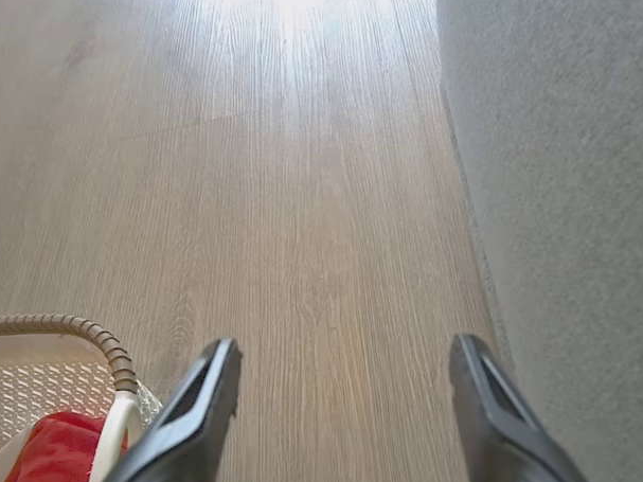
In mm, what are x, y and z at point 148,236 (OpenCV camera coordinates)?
(-181, -3, 560)

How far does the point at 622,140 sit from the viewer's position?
0.14 m

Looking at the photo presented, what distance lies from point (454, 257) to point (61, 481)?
0.35m

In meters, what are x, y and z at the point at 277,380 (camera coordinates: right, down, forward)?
(-0.037, 0.117, 0.434)

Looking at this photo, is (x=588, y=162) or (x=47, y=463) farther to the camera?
(x=47, y=463)

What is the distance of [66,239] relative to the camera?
586 millimetres

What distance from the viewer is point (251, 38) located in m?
0.73

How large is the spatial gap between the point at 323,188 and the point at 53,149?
38.0 cm

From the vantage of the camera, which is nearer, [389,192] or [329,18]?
[389,192]

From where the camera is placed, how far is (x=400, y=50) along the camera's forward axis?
0.64m

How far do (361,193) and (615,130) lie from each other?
390 mm

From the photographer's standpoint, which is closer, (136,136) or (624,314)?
(624,314)

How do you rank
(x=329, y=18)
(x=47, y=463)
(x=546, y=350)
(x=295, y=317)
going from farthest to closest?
(x=329, y=18) → (x=295, y=317) → (x=47, y=463) → (x=546, y=350)

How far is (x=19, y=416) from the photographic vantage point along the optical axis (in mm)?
383

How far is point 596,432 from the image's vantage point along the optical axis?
0.15 metres

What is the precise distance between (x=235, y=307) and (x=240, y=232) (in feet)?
0.28

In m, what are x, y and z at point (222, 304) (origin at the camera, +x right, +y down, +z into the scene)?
(-0.091, 0.060, 0.489)

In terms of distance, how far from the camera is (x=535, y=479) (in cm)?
7.2

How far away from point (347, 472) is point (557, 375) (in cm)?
23.9

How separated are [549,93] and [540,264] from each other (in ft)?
0.21

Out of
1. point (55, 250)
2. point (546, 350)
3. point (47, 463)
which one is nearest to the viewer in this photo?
point (546, 350)

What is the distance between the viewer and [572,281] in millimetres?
169

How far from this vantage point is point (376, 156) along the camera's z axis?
554 millimetres
